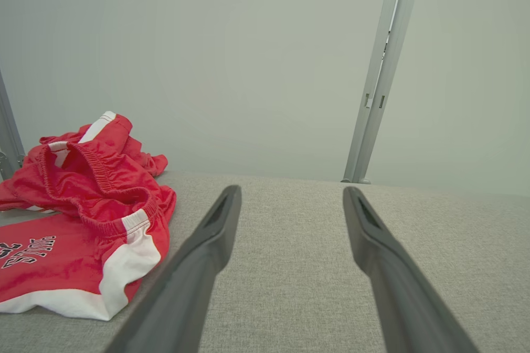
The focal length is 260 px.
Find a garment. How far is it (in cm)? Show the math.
Position in the image: (71, 220)
Edges: (6, 313), (142, 151)
Span in pixels = √((142 - 6)² + (313 - 151)²) = 212 px
Real span ≈ 24.7 cm
Distance from the camera = focal length × real span / span in pixels = 260 × 24.7 / 212 = 30.3 cm
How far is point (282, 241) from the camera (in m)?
0.311
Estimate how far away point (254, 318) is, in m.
0.223
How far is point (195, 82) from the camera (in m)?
0.666
